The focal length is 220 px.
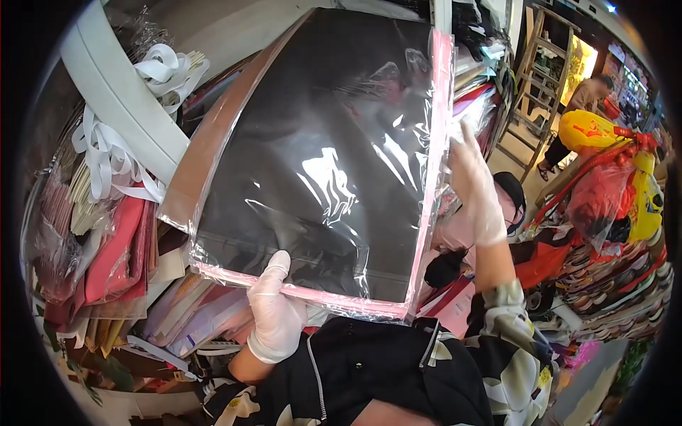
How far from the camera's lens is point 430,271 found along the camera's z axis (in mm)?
1161

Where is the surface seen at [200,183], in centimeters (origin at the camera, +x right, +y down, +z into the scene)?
(-19.5, -3.9, 23.5)

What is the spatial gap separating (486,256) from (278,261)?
12.90 inches

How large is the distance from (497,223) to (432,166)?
145 mm

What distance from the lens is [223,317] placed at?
0.47m

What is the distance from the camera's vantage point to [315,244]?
248mm

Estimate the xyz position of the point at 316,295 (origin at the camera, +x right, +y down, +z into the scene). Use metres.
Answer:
(-0.038, 0.097, 0.241)

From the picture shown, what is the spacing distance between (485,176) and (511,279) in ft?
0.63

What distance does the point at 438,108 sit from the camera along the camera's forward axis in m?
0.31

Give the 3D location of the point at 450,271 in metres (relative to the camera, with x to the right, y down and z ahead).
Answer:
(0.627, 0.360, 1.203)

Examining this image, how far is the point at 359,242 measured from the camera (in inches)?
10.09

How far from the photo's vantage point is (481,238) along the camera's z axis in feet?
1.04

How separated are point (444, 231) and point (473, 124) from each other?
62.2 centimetres

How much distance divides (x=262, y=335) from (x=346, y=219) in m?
0.18

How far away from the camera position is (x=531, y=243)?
0.80 metres

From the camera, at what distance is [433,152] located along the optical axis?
0.30 meters

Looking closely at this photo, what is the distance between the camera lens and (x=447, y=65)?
32.0 cm

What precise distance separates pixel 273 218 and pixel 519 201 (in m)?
1.25
